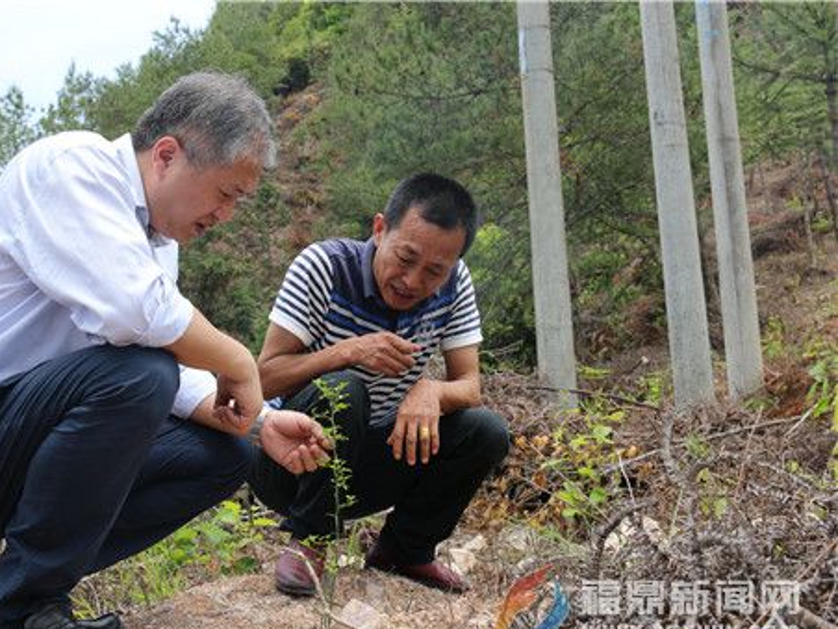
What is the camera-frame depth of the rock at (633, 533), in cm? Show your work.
Opposite edges: (605, 540), (664, 534)
Real size parallel to the image plane ≈ 12.5 cm
Apparent size = √((664 − 605)² + (540 − 534)²) = 59 px
Focal length ≈ 1120 px
Distance = focal length × real size ÷ apparent size = 1120 × 12.5 ÷ 59 = 237.3 cm
